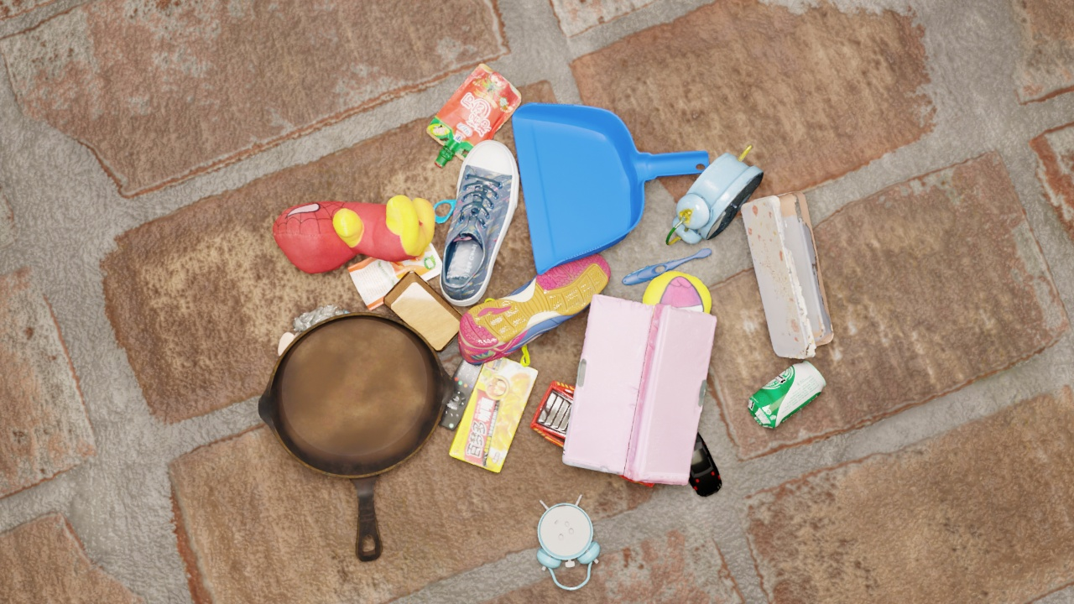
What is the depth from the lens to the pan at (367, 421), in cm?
103.4
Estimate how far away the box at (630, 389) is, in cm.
100.4
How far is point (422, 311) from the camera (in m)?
1.020
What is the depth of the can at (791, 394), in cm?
104.8
